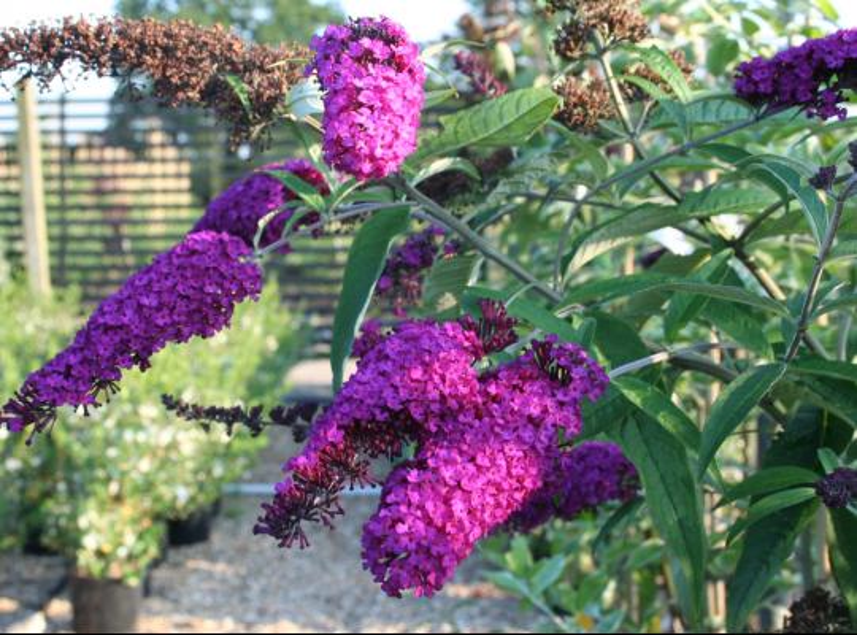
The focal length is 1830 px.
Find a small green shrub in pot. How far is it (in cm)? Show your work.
Position in the image: (154, 456)
Edges: (75, 608), (278, 297)
Size in pixels = √((278 − 75)² + (608 − 297)²) = 371 px
Real size ≈ 99.2 cm
Depth = focal length × real size / size in pixels = 1830 × 99.2 / 371 = 489.3 cm
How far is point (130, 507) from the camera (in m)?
4.829
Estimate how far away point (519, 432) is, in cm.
212.0
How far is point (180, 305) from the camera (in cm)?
232.8
